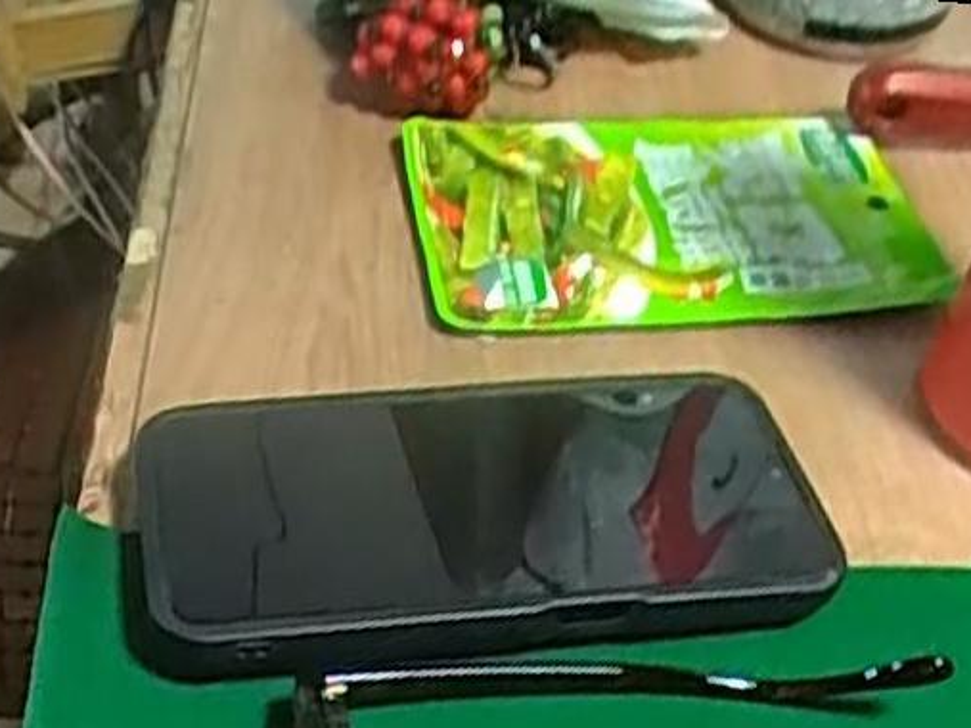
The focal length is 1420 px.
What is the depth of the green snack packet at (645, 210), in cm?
46.5
